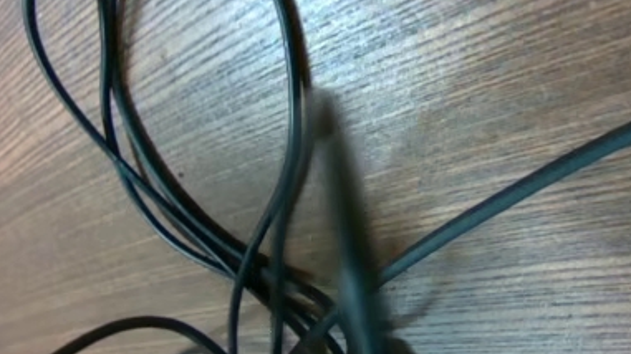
If I'm looking through this camera, how far away is the spot at pixel (439,14) in inches? A rough figure will do.

5 inches.

Which lies at a shorter distance from the camera: the spot at pixel (12,100) or the spot at pixel (338,161)?

The spot at pixel (338,161).

closest to cam between the spot at pixel (196,90) and the spot at pixel (252,320)?

The spot at pixel (196,90).

The spot at pixel (196,90) to the spot at pixel (338,161), how far in inches? A rough figure will do.

2 inches.

Estimate how far from the lens the spot at pixel (307,288) is. Answer in inches. A rough figure will do.

7 inches.

